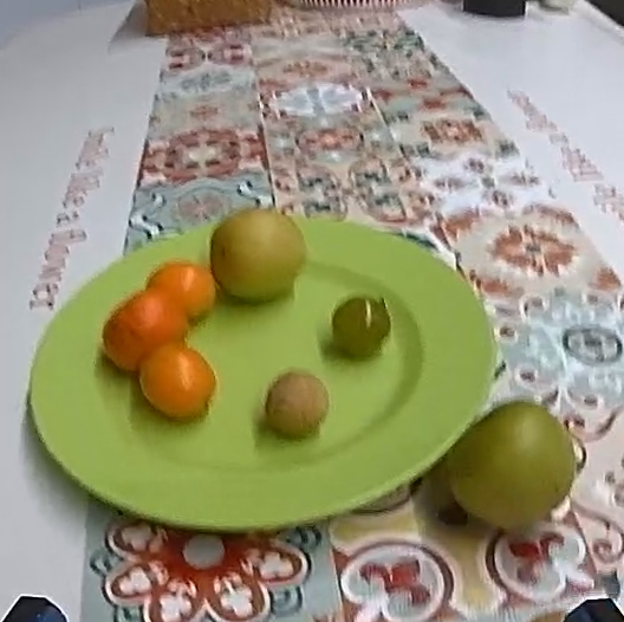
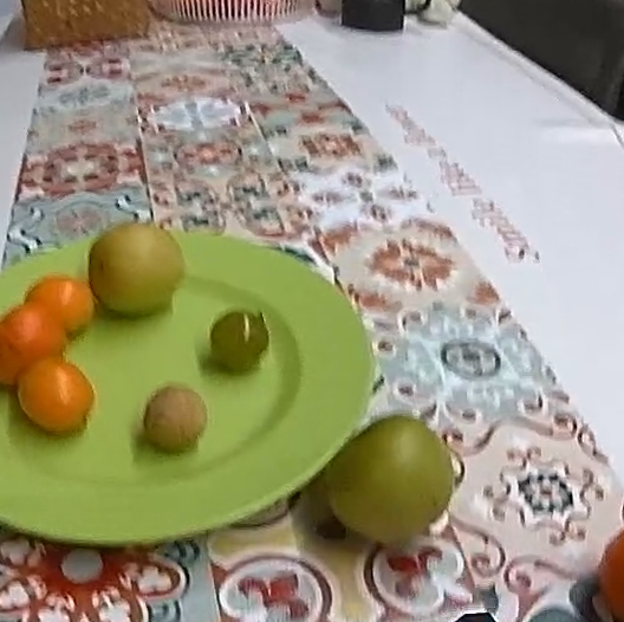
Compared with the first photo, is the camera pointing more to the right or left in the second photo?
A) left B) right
B) right
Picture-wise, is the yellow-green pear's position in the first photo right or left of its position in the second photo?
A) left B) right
B) right
